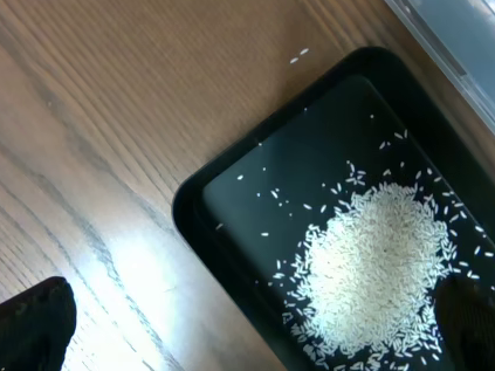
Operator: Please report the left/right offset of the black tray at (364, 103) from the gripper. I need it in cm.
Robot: right by 8.6
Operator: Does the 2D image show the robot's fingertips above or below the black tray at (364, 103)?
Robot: Below.
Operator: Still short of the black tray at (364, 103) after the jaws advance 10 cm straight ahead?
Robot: Yes.
